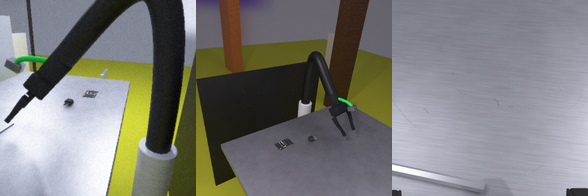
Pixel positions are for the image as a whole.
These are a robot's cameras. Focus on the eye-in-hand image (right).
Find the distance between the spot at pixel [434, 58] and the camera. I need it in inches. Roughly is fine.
8 in
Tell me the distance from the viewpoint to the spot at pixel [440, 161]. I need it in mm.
167 mm
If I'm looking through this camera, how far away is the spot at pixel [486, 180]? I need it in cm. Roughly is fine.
16 cm
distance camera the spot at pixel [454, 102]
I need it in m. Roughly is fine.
0.19 m
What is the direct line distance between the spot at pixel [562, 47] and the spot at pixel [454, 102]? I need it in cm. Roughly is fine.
11 cm
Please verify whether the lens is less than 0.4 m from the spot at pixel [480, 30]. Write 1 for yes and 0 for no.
1
